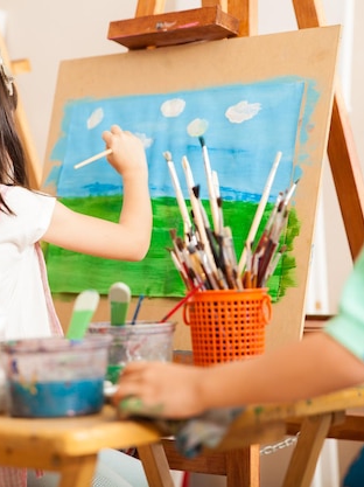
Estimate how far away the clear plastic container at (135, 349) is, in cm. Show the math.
Edges: (88, 333), (173, 333)
Real size parallel to the image plane ~ 10.4 cm
Size in the image = 173 - 88 = 85 px
Focal length ~ 860 px
Distance from the camera = focal length * real size / size in the image = 860 * 10.4 / 85 = 105.2 cm
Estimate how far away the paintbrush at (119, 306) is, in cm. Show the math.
Edges: (119, 281), (119, 326)
Real size parallel to the image plane ~ 5.5 cm
Size in the image = 326 - 281 = 45 px
Distance from the camera = focal length * real size / size in the image = 860 * 5.5 / 45 = 105.1 cm
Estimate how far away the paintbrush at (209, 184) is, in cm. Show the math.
Edges: (203, 135), (218, 232)
Real size parallel to the image plane ~ 14.3 cm
Size in the image = sqrt((218 - 203)**2 + (232 - 135)**2) = 98 px
Distance from the camera = focal length * real size / size in the image = 860 * 14.3 / 98 = 125.5 cm
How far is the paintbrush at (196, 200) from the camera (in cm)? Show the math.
Edges: (186, 156), (207, 252)
Real size parallel to the image plane ~ 14.3 cm
Size in the image = sqrt((207 - 186)**2 + (252 - 156)**2) = 98 px
Distance from the camera = focal length * real size / size in the image = 860 * 14.3 / 98 = 125.5 cm
